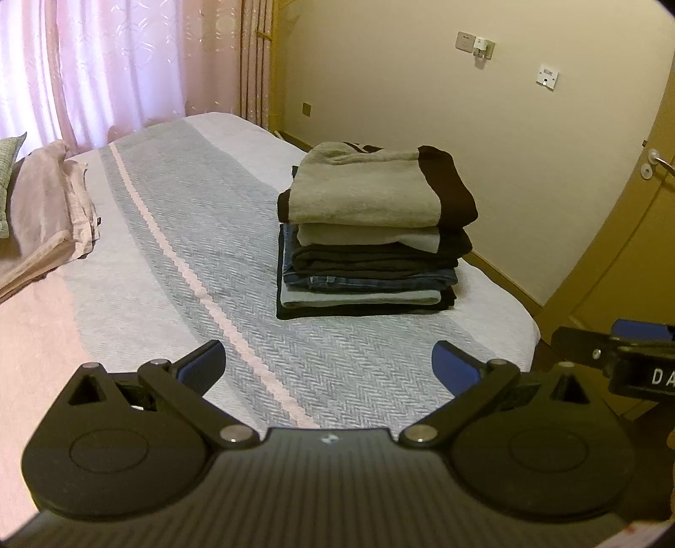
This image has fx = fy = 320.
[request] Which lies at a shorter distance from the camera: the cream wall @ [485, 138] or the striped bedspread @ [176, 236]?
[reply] the striped bedspread
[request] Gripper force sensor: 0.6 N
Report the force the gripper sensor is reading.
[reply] 0.6 N
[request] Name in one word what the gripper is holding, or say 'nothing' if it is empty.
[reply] Nothing
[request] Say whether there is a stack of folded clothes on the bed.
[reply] Yes, there is.
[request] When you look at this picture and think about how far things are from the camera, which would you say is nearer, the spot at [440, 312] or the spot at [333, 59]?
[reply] the spot at [440, 312]
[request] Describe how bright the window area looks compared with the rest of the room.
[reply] Brighter, lit from behind the curtains
